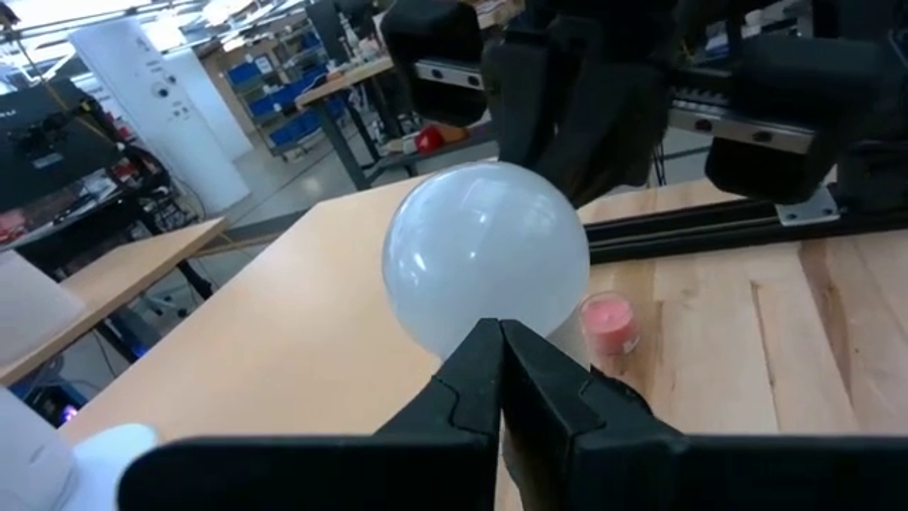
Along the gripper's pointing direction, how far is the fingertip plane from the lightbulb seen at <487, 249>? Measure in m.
0.028 m
